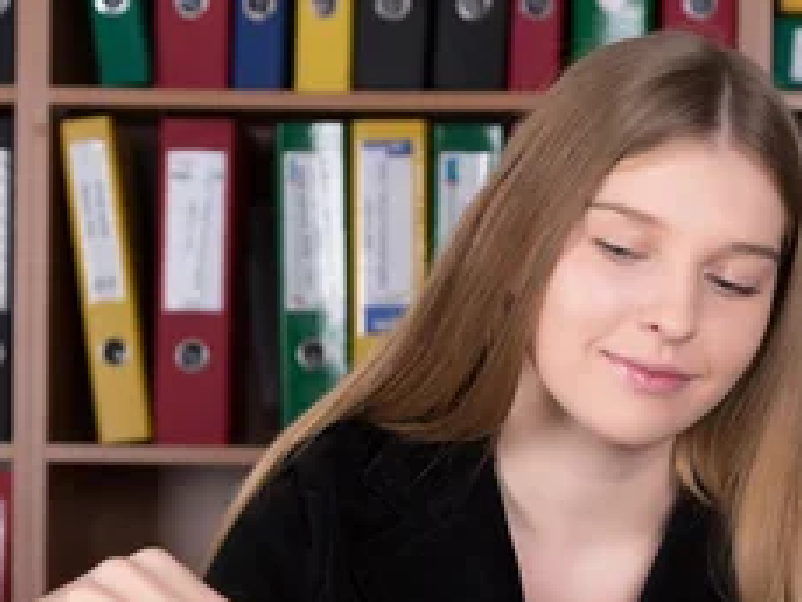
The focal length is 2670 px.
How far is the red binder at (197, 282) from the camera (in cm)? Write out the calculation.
Endpoints: (197, 118), (189, 446)
Real span ~ 37.1 cm
Span in pixels = sqrt((197 - 189)**2 + (446 - 118)**2) = 328 px
Depth = focal length * real span / span in pixels = 2670 * 37.1 / 328 = 302.0 cm
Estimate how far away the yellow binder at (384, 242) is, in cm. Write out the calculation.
Endpoints: (361, 120), (361, 365)
Real span ~ 27.7 cm
Span in pixels = 365 - 120 = 245 px
Depth = focal length * real span / span in pixels = 2670 * 27.7 / 245 = 301.9 cm
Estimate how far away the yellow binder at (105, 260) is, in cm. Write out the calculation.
Endpoints: (86, 115), (126, 444)
Real span ~ 37.7 cm
Span in pixels = sqrt((126 - 86)**2 + (444 - 115)**2) = 331 px
Depth = focal length * real span / span in pixels = 2670 * 37.7 / 331 = 304.1 cm
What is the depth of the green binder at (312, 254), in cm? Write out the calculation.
Endpoints: (310, 120), (314, 403)
Real span ~ 32.0 cm
Span in pixels = sqrt((314 - 310)**2 + (403 - 120)**2) = 283 px
Depth = focal length * real span / span in pixels = 2670 * 32.0 / 283 = 301.9 cm
